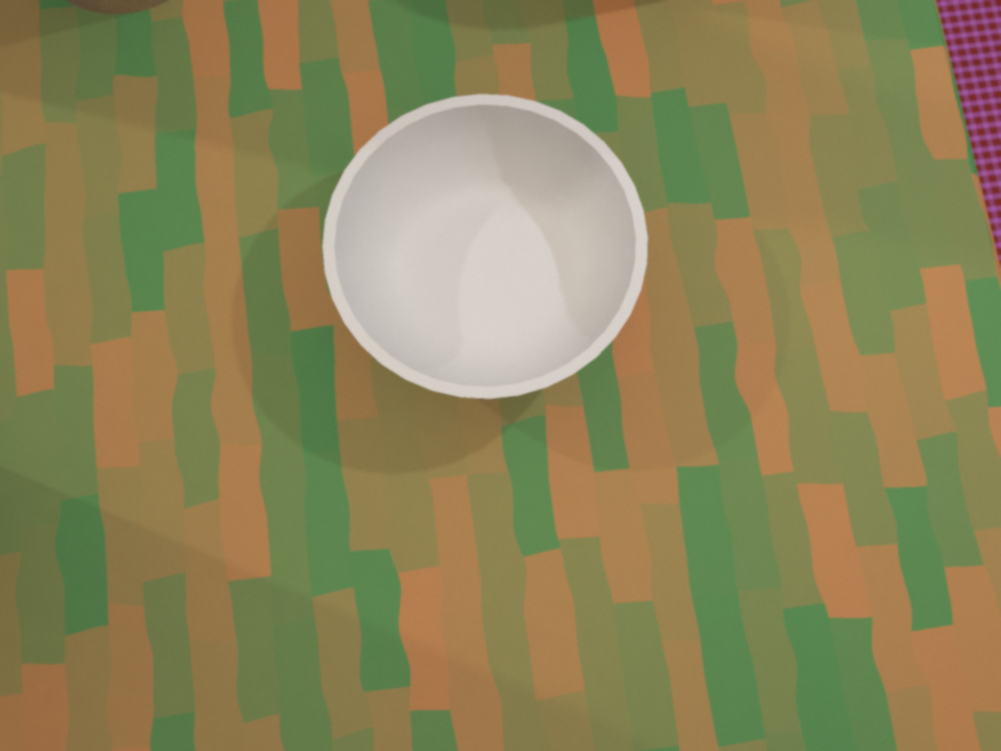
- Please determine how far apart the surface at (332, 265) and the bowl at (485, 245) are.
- about 46mm
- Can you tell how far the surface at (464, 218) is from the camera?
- about 383mm
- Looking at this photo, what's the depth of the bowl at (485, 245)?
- about 381mm
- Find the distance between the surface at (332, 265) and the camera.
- about 357mm
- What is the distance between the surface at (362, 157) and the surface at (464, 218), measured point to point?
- about 35mm
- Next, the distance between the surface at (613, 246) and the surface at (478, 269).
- about 38mm
